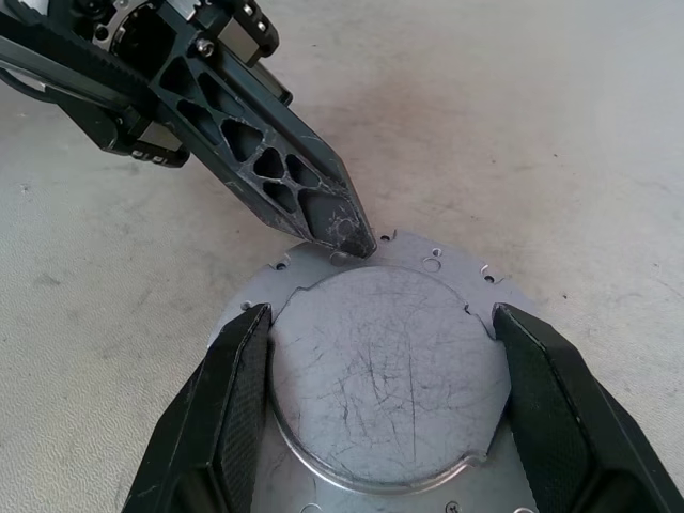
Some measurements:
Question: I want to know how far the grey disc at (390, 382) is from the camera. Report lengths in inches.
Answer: 3.7 inches

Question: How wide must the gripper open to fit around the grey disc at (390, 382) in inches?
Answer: 2.1 inches

